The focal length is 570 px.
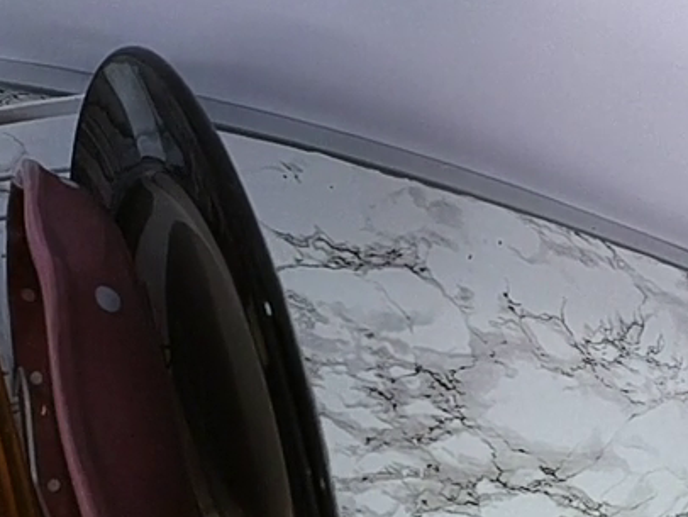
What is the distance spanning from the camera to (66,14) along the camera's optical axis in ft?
1.014

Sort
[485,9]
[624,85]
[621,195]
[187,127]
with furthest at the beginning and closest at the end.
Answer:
[621,195] → [624,85] → [485,9] → [187,127]

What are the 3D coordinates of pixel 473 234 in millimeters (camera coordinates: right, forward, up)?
(91, 397, 17)

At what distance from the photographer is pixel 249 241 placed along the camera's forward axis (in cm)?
8.2

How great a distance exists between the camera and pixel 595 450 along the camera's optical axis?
0.361 metres

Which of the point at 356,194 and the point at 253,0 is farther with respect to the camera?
the point at 356,194

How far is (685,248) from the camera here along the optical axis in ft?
1.627

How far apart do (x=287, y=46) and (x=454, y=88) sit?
11.2 cm

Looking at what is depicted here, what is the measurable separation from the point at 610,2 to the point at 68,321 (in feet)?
1.046

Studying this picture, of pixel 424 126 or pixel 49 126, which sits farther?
pixel 424 126

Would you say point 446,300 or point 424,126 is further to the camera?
point 424,126

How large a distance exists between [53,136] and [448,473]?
0.314 meters

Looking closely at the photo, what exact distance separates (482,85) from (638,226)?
9.03 inches

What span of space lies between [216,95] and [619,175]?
0.317m

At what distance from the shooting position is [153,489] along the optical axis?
0.095m

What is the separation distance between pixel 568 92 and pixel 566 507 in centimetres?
27.6

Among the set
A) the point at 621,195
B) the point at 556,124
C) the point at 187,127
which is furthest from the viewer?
the point at 621,195

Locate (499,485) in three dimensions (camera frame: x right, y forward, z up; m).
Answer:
(0.097, 0.325, -0.139)

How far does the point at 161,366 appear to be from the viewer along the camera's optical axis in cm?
10.8

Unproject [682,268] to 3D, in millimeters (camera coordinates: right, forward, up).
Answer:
(322, 481, -6)

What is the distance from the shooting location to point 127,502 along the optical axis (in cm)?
9.1

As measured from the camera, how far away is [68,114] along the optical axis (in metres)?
0.325

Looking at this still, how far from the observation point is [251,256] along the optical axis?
81mm
